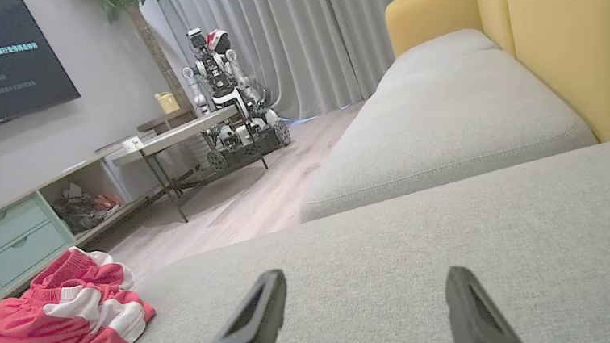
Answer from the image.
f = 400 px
> depth from camera for the garment at (60, 327)
I need it in meters. Round it.
0.4 metres
> Find the depth of point (277, 10). I need it in meters. Round it.
4.1 metres
> Does the gap between the lens and point (159, 94) exceed 8 metres?
no
